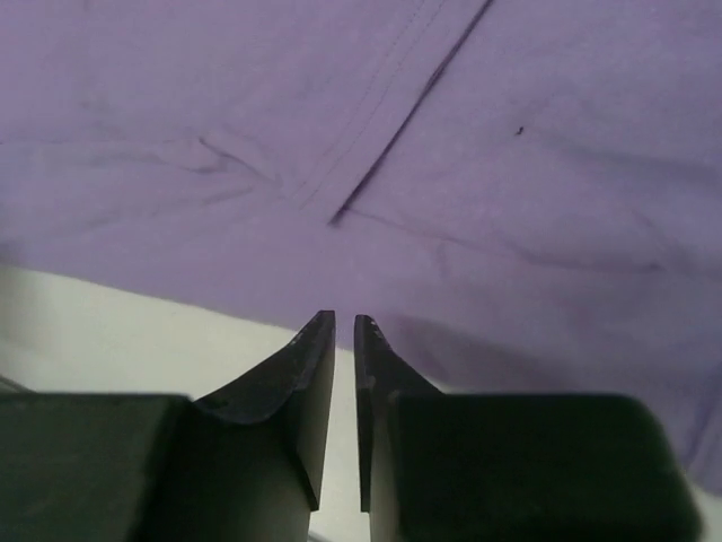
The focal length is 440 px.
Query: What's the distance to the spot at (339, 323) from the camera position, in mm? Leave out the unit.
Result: 214
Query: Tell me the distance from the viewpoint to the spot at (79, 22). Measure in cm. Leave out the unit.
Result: 25
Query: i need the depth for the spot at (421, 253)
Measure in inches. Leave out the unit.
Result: 7
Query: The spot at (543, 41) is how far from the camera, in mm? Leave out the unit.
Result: 147
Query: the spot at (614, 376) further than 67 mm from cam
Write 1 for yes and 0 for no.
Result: 1
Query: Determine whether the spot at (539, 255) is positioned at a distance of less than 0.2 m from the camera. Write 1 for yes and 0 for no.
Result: 1
